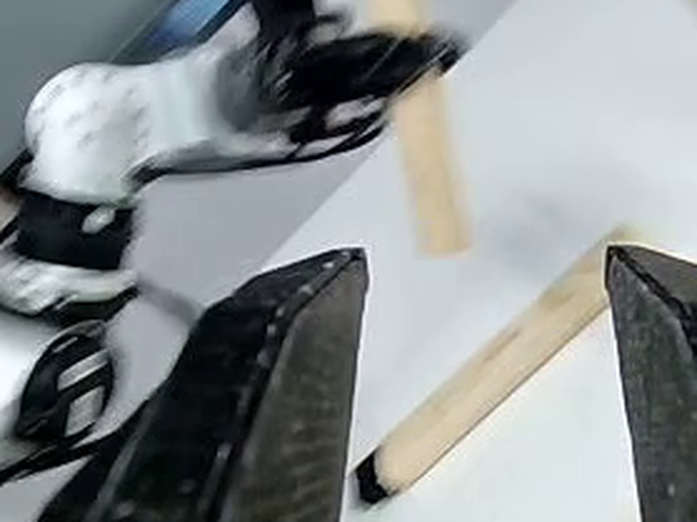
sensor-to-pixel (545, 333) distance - 459 millimetres.
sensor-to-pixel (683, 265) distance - 86 millimetres.
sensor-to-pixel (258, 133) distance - 405 millimetres.
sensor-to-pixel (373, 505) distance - 481 millimetres.
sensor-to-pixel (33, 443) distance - 446 millimetres.
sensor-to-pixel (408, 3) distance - 326 millimetres.
